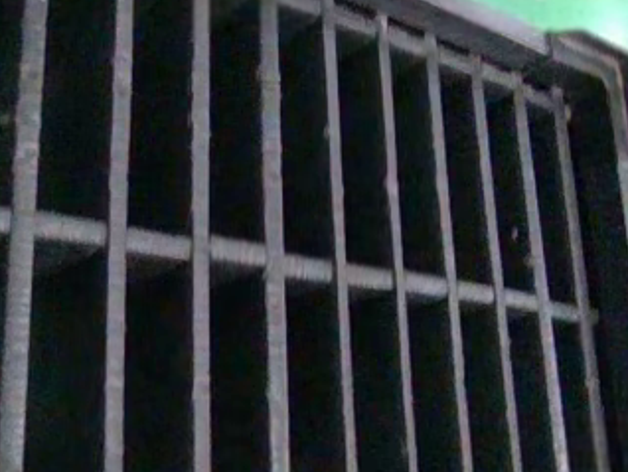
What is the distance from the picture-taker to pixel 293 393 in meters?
0.372

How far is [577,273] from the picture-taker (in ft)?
1.625

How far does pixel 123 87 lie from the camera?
0.318m

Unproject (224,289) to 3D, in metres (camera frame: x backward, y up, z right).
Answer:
(-0.358, -0.025, -0.042)

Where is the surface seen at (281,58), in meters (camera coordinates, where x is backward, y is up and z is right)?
(-0.419, 0.095, -0.018)

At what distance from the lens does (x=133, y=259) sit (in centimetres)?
30.8

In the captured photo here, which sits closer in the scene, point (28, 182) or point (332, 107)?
point (28, 182)

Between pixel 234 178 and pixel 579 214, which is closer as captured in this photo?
pixel 234 178

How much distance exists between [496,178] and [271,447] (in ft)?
0.806

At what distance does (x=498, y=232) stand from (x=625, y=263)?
3.04 inches

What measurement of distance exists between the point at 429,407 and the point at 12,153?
245 mm

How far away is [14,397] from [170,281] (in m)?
0.090

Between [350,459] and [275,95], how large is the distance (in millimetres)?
172

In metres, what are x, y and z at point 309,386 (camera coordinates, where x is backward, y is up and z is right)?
(-0.368, -0.071, -0.003)

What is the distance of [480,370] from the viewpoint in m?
0.435

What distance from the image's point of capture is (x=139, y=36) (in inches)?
14.87

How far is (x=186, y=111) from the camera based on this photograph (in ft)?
1.123

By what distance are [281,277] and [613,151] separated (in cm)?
26.3

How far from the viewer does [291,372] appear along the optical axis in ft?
1.231

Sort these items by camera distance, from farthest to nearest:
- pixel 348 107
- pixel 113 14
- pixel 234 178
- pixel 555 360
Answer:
1. pixel 555 360
2. pixel 348 107
3. pixel 234 178
4. pixel 113 14

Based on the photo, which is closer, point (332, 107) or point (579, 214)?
point (332, 107)

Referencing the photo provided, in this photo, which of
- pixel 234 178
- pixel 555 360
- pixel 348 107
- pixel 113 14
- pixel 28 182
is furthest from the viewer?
pixel 555 360

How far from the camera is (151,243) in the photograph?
308 mm
